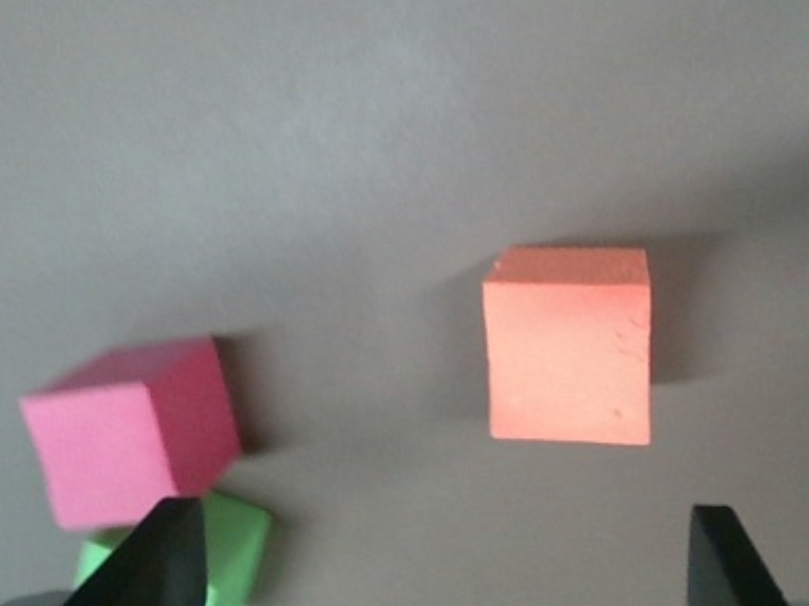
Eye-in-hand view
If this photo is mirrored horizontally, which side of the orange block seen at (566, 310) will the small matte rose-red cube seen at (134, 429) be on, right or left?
right
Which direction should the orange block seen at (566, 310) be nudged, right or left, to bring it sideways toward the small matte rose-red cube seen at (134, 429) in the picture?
left
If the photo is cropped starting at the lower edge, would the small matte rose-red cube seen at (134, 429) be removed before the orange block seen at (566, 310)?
yes
